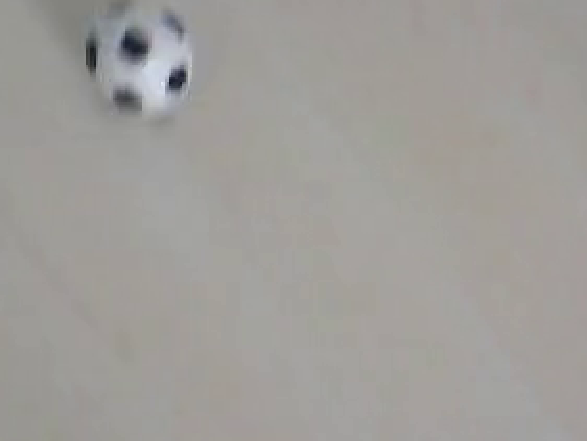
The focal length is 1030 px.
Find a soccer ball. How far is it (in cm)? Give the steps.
Pixel: (138, 47)
Opposite edges: (127, 112), (149, 7)
Apparent size = √((149 - 127)² + (112 - 7)²) = 107 px
Real size ≈ 3.9 cm
Distance from the camera = focal length × real size / apparent size = 1030 × 3.9 / 107 = 37.5 cm
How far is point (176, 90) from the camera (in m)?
0.396
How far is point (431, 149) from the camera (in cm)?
41.5
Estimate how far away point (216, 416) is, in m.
0.350
